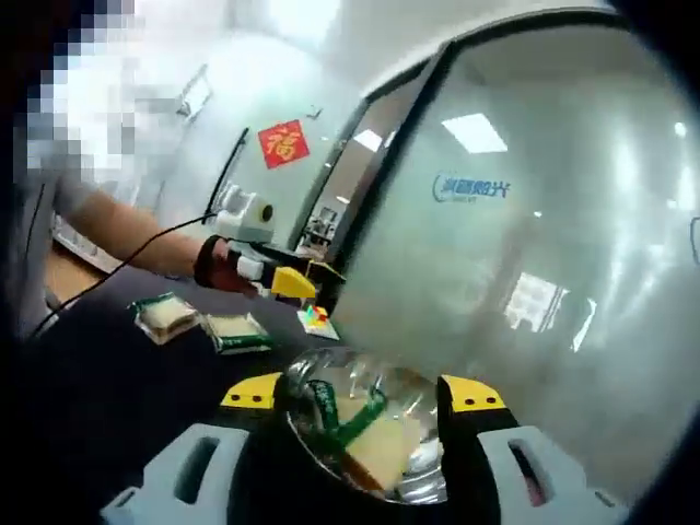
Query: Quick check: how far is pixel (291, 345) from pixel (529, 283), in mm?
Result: 510mm or so.
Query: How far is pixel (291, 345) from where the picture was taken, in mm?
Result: Maybe 511mm.
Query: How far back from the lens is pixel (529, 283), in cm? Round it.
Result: About 30cm.
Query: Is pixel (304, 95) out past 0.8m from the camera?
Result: Yes
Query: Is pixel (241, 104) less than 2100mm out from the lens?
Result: Yes
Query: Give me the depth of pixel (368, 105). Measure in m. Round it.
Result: It's about 1.58m away.
